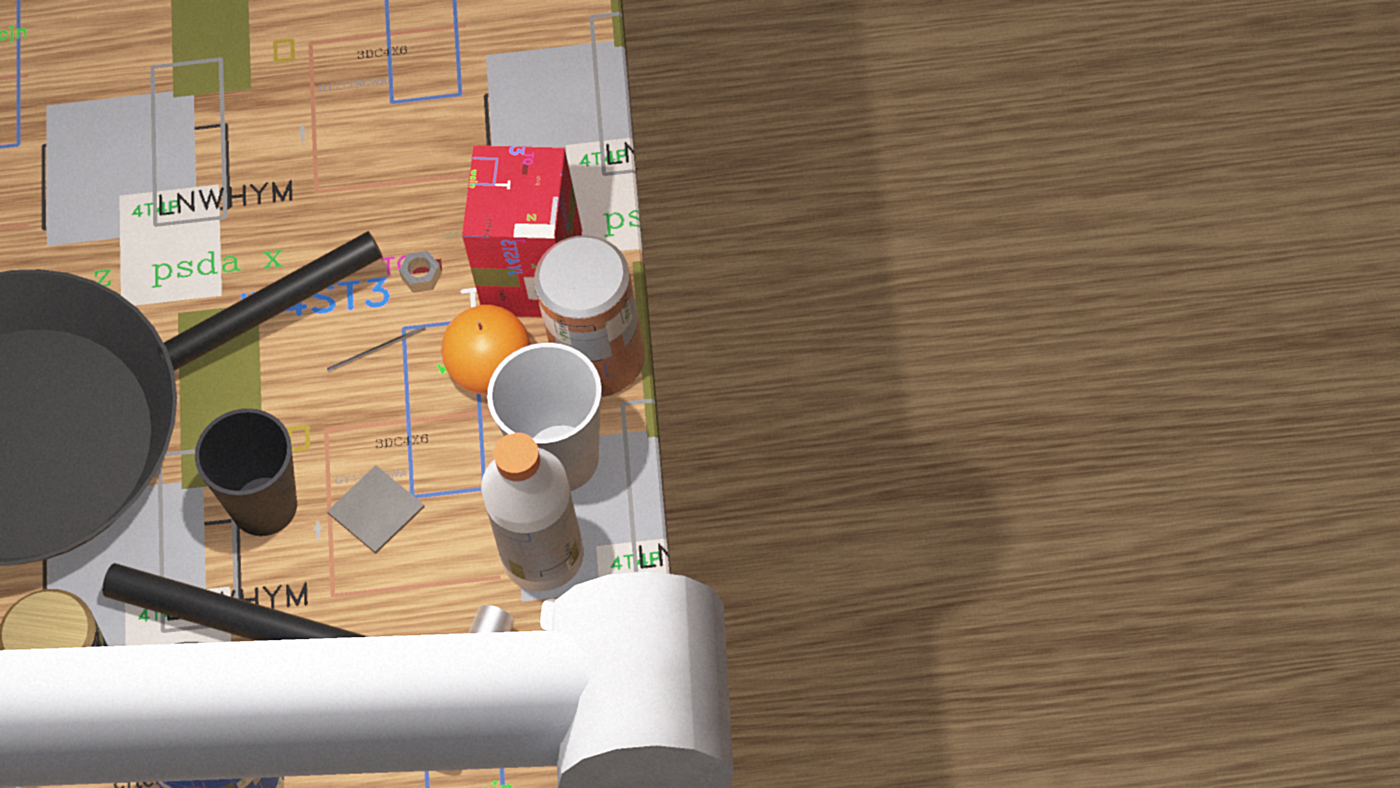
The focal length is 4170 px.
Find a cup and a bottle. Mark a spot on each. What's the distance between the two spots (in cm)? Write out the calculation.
Cup: at (250, 469), depth ~ 295.2 cm
Bottle: at (532, 514), depth ~ 281.0 cm
Gap in the image plane ~ 20.7 cm
Depth gap = 295.2 - 281.0 = 14.2 cm
Total distance = sqrt(gap in the image plane**2 + depth gap**2) = sqrt(20.7**2 + 14.2**2) = 25.1 cm
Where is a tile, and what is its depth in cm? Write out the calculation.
Location: (375, 509)
Opposite edges: (351, 532), (400, 485)
Apparent size = sqrt((400 - 351)**2 + (532 - 485)**2) = 68 px
True size ~ 4.9 cm
Distance = focal length * true size / apparent size = 4170 * 4.9 / 68 = 300.5 cm
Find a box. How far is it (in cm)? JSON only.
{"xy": [516, 220], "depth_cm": 291.8}
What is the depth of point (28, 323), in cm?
303.6
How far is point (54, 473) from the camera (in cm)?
297.9
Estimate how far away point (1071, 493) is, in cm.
370.5
